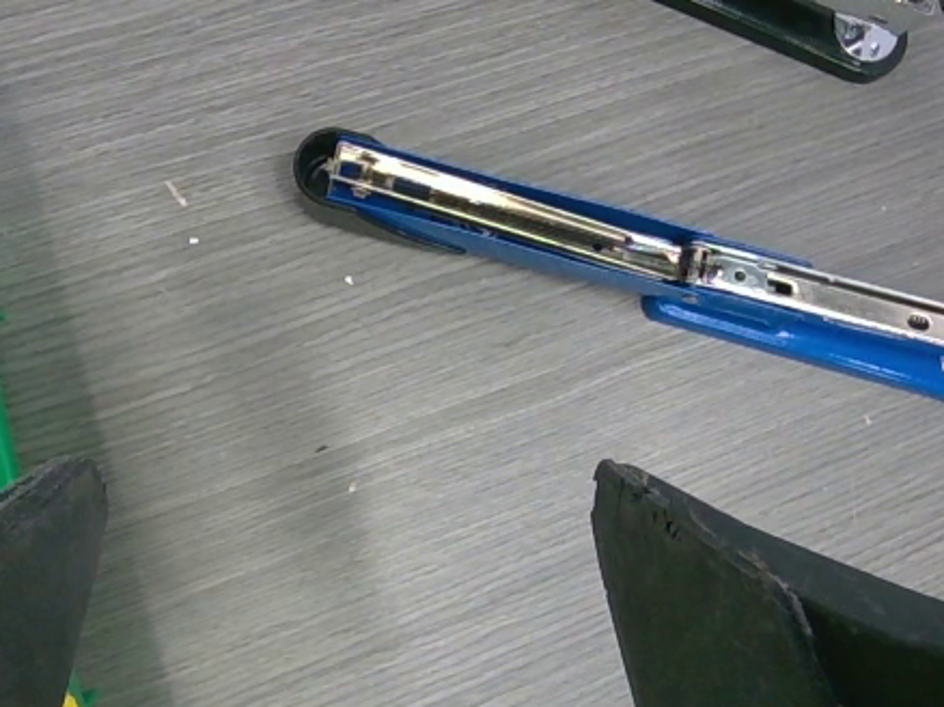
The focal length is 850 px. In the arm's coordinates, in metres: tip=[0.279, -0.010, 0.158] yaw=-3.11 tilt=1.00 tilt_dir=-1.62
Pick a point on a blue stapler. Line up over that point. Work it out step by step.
Blue stapler: pixel (699, 281)
Where the gripper would land: (296, 480)
Error right in the image ≈ 0.136 m
Error up in the image ≈ 0.068 m
Image right, in the arm's axes = (cos(yaw), sin(yaw)) = (cos(-3.11), sin(-3.11)) = (-1.000, -0.032)
Image up, in the arm's axes = (-sin(yaw), cos(yaw)) = (0.032, -1.000)
Move = error right × image right + error up × image up = 0.136 × (-1.000, -0.032) + 0.068 × (0.032, -1.000) = (-0.134, -0.072) m
Goal = tip + move = (0.279, -0.010) + (-0.134, -0.072) = (0.145, -0.082) m
Distance to move = √((-0.134)² + (-0.072)²) = 0.152 m
Lined up before the move (within 0.02 m)? 0.152 ≥ 0.02, so no
